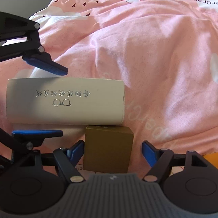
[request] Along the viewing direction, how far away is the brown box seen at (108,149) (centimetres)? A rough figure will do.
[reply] approx. 15 cm
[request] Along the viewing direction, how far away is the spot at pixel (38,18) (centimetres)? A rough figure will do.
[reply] approx. 26 cm
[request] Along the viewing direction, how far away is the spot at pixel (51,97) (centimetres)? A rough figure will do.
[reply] approx. 14 cm
